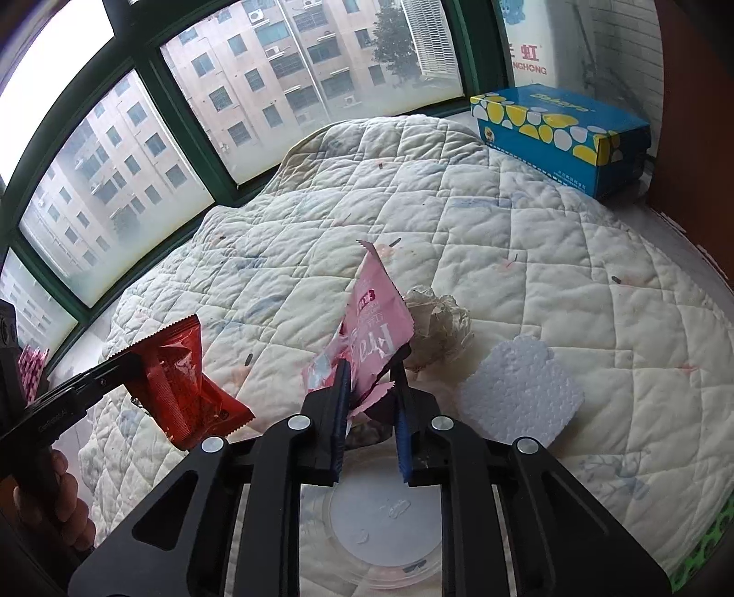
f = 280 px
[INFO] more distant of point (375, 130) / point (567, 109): Point (375, 130)
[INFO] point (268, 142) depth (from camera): 48.4 cm
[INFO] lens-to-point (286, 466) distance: 5.9 cm
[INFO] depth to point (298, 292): 27.6 cm
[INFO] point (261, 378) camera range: 22.5 cm
